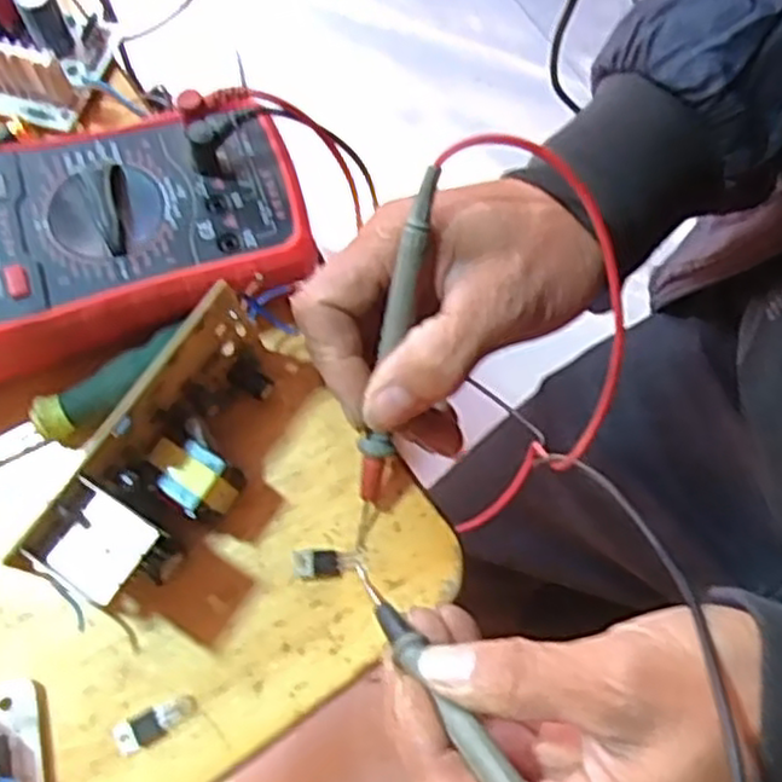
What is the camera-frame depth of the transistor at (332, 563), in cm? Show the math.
Edge pixels: (294, 565), (362, 562)
Real size across the view ≈ 2.6 cm
Size in the image = √((362 - 294)² + (565 - 562)²) = 68 px
Focal length ≈ 840 px
Depth = focal length · real size / size in the image = 840 · 2.6 / 68 = 32.1 cm
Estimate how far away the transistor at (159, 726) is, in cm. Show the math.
Edge pixels: (114, 743), (196, 704)
Real size across the view ≈ 3.3 cm
Size in the image = √((196 - 114)² + (743 - 704)²) = 91 px
Depth = focal length · real size / size in the image = 840 · 3.3 / 91 = 30.5 cm
